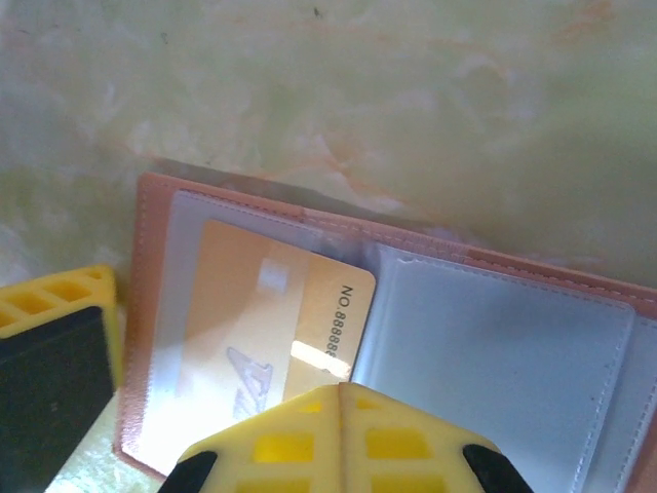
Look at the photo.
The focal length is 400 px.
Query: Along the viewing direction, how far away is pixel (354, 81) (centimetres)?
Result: It's roughly 10.6 centimetres from the lens.
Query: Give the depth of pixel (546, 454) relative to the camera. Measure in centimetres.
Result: Roughly 9.5 centimetres from the viewpoint.
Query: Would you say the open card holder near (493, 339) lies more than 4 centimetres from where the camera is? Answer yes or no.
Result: yes
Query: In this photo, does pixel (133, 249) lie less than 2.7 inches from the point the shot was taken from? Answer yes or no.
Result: no
